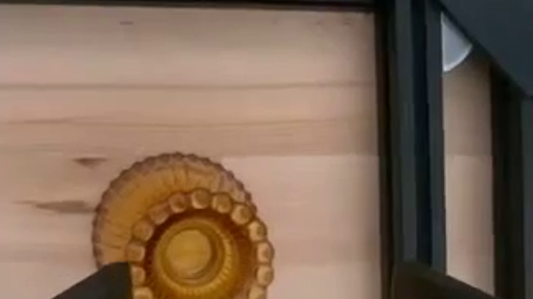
Query: For the shortest reach from an image edge to the black frame rail @ (405, 140), should the arm enter from the left or right edge? Return JSON.
Result: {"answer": "right"}
Query: Would the black frame rail @ (405, 140) be cut away before the middle if you cropped the photo bit by bit from its right side? Return JSON.
Result: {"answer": "yes"}
